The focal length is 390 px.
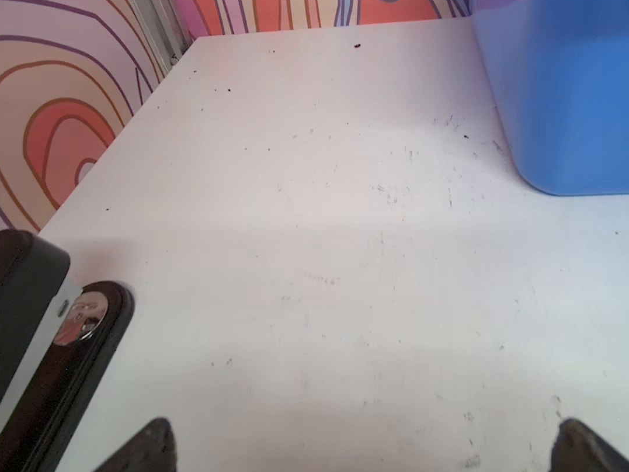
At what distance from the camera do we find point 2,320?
0.169 m

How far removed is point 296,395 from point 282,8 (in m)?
0.418

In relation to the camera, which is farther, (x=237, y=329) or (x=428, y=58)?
(x=428, y=58)

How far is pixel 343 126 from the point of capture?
30.0 centimetres

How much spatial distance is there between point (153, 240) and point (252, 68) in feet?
0.681

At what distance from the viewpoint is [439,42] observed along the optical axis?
359mm

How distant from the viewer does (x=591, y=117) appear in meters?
0.163

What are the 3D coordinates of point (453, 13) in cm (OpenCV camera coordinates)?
(15.7, -23.4, 41.4)

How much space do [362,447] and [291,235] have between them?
11.8cm

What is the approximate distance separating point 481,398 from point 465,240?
82 millimetres

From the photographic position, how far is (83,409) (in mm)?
192

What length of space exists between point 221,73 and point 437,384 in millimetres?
341

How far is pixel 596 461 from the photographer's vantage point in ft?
0.244

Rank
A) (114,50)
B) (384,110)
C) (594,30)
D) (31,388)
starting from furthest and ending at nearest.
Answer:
(114,50) → (384,110) → (31,388) → (594,30)

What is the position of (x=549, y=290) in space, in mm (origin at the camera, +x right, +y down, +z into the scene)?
(115, 25, 180)

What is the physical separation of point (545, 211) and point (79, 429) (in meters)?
0.253

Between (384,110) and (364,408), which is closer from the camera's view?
(364,408)

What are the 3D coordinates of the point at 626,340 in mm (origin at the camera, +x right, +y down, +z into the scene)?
(136, 43, 157)

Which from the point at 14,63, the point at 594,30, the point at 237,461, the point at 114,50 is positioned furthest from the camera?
the point at 114,50

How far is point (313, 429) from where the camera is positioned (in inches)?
6.54

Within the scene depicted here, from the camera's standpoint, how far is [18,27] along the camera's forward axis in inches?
13.30

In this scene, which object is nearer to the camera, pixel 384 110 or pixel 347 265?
pixel 347 265

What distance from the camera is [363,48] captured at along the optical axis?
376 mm
